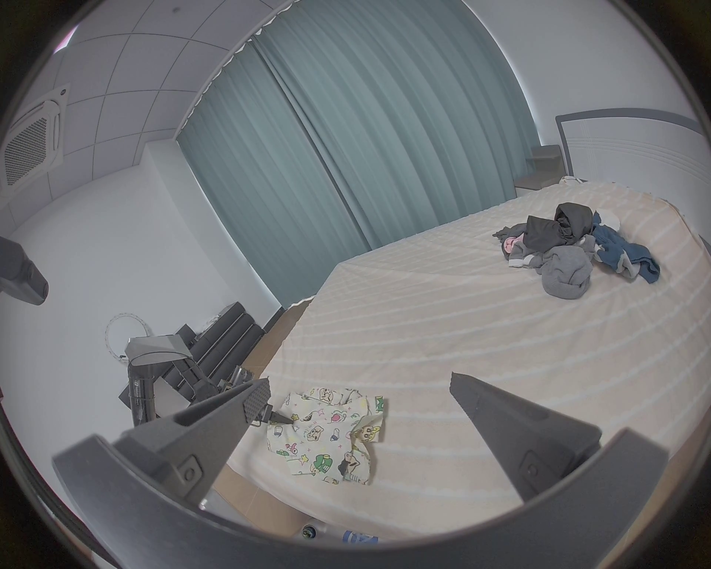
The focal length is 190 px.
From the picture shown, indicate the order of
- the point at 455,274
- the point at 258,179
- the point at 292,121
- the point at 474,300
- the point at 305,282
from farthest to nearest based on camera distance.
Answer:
the point at 305,282 → the point at 258,179 → the point at 292,121 → the point at 455,274 → the point at 474,300

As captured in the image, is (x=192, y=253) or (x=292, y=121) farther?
(x=192, y=253)

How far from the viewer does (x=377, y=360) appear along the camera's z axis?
0.565m

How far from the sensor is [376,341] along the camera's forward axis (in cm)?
63.7

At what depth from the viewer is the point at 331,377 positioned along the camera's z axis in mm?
593

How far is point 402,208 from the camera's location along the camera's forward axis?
1.523 meters

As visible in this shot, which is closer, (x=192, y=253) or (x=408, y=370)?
(x=408, y=370)

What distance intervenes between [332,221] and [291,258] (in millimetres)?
730

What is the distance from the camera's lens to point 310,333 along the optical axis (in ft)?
3.009

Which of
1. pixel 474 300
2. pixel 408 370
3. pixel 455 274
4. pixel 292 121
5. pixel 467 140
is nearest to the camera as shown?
pixel 408 370

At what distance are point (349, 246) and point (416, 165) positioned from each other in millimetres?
942

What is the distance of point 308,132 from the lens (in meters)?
1.339

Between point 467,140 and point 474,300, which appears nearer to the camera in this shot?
point 474,300

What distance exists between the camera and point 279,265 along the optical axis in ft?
7.489

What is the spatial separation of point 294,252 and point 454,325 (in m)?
1.930

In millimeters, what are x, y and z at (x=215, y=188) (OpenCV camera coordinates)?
(-1701, -1174, 1859)

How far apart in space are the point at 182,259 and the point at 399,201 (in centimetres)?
234.7

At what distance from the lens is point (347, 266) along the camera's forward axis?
4.871ft

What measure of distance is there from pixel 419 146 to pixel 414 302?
1.263 meters

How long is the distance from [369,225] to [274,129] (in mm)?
1283

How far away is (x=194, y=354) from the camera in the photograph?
1.502 m

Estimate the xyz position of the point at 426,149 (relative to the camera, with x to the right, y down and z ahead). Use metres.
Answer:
(0.546, -1.029, 1.220)

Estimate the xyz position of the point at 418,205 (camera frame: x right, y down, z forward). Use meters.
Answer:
(0.522, -0.652, 1.472)
